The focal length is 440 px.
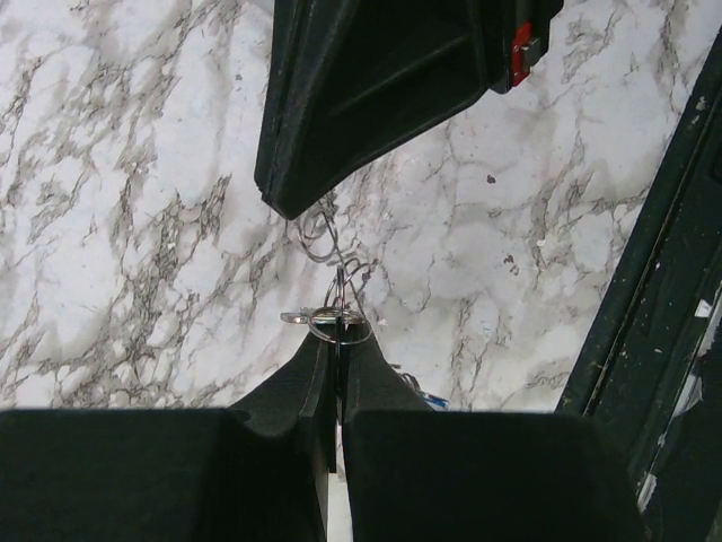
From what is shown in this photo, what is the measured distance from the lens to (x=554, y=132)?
1.396ft

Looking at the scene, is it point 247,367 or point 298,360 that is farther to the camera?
point 247,367

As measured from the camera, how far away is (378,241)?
425mm

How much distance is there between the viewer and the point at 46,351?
435 mm

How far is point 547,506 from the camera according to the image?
1.13 inches

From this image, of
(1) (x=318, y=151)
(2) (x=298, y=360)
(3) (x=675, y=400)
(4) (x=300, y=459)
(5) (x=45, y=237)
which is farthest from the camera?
(5) (x=45, y=237)

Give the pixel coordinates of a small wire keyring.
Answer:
(326,326)

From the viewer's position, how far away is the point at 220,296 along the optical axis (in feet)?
1.41

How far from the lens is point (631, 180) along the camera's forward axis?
416 mm

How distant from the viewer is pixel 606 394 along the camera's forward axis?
40.1 centimetres

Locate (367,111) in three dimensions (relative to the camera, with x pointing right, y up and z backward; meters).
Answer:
(0.001, 0.052, -0.138)

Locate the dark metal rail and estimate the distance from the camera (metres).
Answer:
(665, 283), 0.406 metres

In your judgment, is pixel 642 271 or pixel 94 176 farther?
pixel 94 176

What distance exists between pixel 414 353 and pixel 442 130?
0.22 m

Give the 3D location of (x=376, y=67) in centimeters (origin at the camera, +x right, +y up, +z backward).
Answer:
(0.3, 6.1, -12.8)

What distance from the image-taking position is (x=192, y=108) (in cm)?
45.2

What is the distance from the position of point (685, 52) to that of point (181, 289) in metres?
0.54

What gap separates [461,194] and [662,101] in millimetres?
215

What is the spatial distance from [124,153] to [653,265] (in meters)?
0.53
